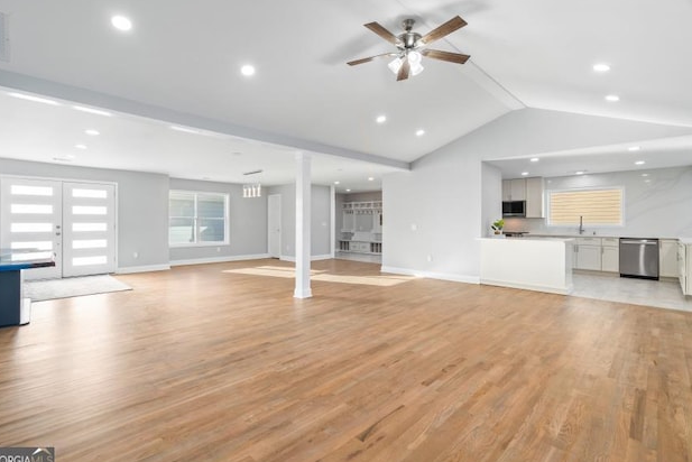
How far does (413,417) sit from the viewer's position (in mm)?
2136

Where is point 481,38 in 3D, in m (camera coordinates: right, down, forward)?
(1.35, -1.91, 3.40)

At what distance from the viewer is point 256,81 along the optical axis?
3838 millimetres

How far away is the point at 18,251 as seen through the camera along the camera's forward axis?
16.7 ft

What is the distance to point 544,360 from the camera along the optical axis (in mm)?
3051

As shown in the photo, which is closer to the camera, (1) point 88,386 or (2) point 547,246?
(1) point 88,386

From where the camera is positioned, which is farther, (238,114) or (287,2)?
(238,114)

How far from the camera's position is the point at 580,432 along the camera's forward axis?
2.00m

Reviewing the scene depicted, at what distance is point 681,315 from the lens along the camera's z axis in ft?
14.8

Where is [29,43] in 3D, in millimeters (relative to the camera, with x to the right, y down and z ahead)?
(-2580, -1532, 2747)

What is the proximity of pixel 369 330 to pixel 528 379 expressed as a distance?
1.66m

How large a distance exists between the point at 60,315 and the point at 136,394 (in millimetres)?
3020

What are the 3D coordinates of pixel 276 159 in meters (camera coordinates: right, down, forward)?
(-1.41, -1.44, 6.87)

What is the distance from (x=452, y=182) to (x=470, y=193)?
1.54 feet

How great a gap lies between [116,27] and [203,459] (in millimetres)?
3255

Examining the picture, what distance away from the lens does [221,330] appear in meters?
3.84

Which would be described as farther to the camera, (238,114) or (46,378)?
(238,114)

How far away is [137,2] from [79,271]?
23.3 ft

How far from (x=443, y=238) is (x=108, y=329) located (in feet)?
19.7

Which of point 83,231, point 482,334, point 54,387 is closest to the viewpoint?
point 54,387

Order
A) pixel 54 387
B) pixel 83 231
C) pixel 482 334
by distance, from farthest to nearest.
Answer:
pixel 83 231 → pixel 482 334 → pixel 54 387

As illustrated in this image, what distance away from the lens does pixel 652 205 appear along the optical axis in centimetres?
730

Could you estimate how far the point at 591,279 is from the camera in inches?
283
